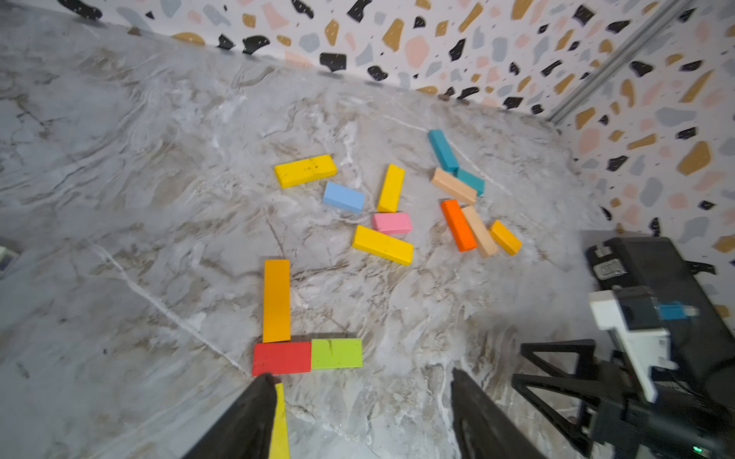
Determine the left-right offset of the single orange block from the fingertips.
Right by 6.3 in.
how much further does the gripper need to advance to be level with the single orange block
About 13.1 in.
